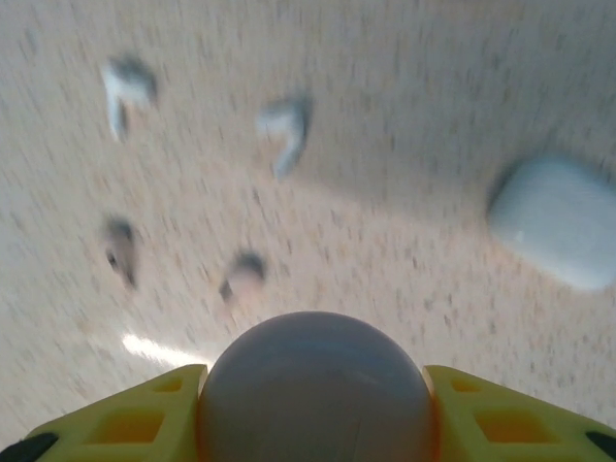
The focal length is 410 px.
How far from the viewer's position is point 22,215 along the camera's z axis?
0.688ft

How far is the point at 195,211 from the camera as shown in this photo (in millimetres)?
199

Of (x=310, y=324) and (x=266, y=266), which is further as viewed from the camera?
(x=266, y=266)

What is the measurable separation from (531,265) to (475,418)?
0.140 meters

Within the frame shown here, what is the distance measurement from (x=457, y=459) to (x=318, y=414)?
0.97 inches

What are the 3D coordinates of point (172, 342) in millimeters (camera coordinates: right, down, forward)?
(-69, 58, 206)

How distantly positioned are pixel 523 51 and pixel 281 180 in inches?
4.82

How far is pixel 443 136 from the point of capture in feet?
0.603

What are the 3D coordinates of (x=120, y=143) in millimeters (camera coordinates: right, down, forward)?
(-93, -43, 201)

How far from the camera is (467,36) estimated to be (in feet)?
0.587

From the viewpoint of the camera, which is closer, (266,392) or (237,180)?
(266,392)

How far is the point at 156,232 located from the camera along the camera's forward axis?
202mm

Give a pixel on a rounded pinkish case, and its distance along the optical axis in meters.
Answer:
(316, 385), 0.075 meters

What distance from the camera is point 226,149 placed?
19.5 centimetres

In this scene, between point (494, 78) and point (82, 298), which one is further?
point (82, 298)

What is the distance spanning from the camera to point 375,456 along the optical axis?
0.239ft

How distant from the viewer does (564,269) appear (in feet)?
0.541

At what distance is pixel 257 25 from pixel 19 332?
0.662 feet
